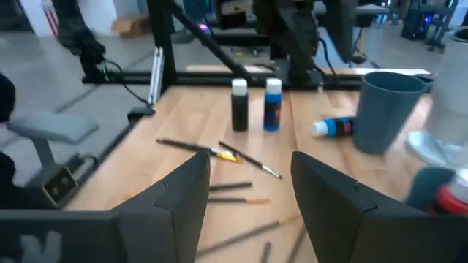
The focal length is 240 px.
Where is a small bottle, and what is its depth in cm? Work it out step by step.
Pixel: (239, 95)
Edges: (239, 79), (239, 131)
Apparent span = 131 - 79 = 52 px
Actual span ≈ 10.1 cm
Distance = focal length * actual span / apparent span = 240 * 10.1 / 52 = 46.6 cm
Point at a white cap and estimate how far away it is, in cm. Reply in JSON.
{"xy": [273, 82], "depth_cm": 42.1}
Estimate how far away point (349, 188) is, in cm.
7.0
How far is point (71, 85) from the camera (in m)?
2.971
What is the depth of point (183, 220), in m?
0.065
